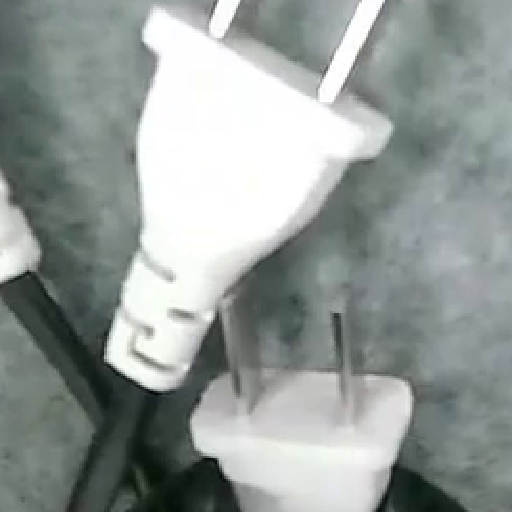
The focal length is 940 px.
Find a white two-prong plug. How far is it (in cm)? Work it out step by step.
Position in the image: (304, 441)
Opposite edges: (197, 449), (381, 497)
Size in the image = sqrt((381 - 197)^2 + (497 - 449)^2) = 190 px
True size ≈ 2.4 cm
Distance = focal length * true size / size in the image = 940 * 2.4 / 190 = 11.9 cm
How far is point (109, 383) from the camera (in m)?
0.140
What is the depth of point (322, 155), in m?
0.107
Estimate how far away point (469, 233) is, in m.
0.124
